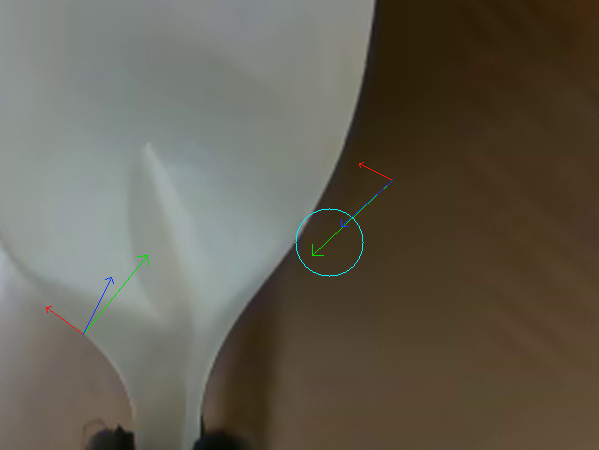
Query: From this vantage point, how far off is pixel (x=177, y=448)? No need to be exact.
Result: about 94mm
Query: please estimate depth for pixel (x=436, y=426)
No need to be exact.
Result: about 136mm
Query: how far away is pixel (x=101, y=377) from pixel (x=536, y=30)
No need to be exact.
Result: about 80mm
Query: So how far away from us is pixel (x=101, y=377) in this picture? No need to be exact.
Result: about 123mm
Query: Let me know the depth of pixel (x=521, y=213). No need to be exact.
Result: about 118mm
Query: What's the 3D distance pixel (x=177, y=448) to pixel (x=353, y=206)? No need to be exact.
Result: about 41mm
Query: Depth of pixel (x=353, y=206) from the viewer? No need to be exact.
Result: about 114mm
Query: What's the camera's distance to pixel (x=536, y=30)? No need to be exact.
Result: about 104mm
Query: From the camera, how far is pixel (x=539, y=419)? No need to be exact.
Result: about 138mm
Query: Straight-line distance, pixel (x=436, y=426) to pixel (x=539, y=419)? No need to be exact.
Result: about 16mm
